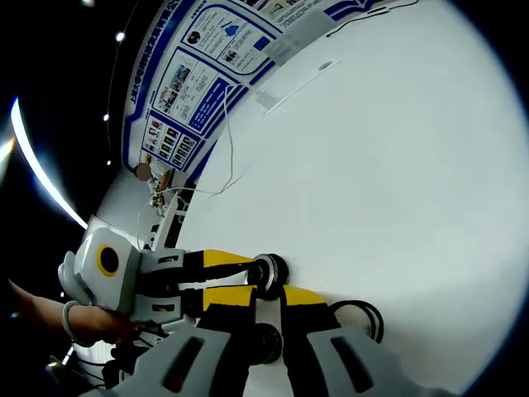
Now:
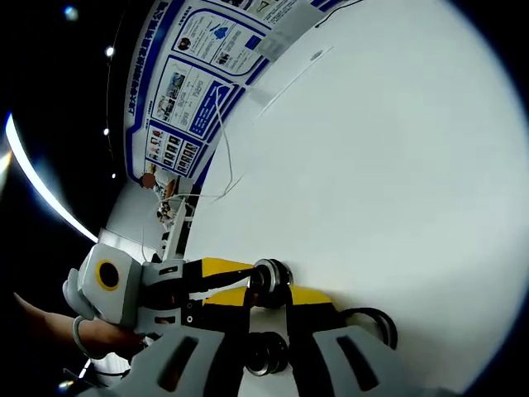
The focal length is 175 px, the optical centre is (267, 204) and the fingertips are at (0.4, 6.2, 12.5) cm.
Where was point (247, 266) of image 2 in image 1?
[247, 260]
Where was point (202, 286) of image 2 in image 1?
[202, 276]
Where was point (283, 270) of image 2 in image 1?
[282, 264]
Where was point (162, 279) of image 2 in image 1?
[161, 267]
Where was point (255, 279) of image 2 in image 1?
[254, 272]
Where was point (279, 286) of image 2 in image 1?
[277, 280]
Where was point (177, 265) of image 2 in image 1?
[177, 254]
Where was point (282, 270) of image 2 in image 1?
[280, 264]
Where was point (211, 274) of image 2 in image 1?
[212, 265]
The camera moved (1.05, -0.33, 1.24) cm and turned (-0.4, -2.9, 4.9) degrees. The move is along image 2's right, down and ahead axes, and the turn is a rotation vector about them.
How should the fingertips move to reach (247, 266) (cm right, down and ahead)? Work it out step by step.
Match in image 1: (247, 260)
Lens distortion: small
Corrected for the turn = (247, 260) rotated by (0.4, 2.9, -4.9) degrees = (261, 260)
Parallax in x = 261 − 247 = 14 px
Pixels from centre = 261 − 267 = -6 px
Depth = (focal length × move right − pixels from centre × move ahead) ÷ parallax = (175 × 1.05 − (-6) × 1.24) ÷ 14 = (183.75 − (-7.44)) ÷ 14 = 191.19 ÷ 14 = 13.7 cm
Right of the camera ≈ -1.6 cm
Down from the camera ≈ 5.1 cm
Offset = (right, down, depth) − fingertips = (-1.6, 5.1, 13.7) − (0.4, 6.2, 12.5) = (-2.0, -1.1, 1.2) cm
Would the fingertips close on that exact spot? maybe
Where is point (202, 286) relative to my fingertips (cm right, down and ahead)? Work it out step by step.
Match in image 1: (202, 276)
Lens distortion: too large to triangulate
Depth by eye ≈ 13.8 cm
Right of the camera ≈ -5.9 cm
Down from the camera ≈ 7.4 cm
Offset = (right, down, depth) − fingertips = (-5.9, 7.4, 13.8) − (0.4, 6.2, 12.5) = (-6.3, 1.2, 1.3) cm
Would the fingertips close on that exact spot? no
